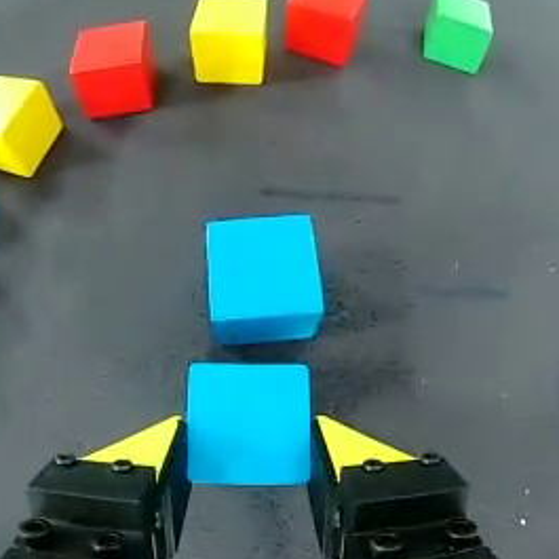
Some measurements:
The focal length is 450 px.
How wide is the blue cube where the fingers would close on it? [centimeters] No need to be exact.
3 centimetres
the depth at the blue cube? [centimeters] No need to be exact.
10 centimetres
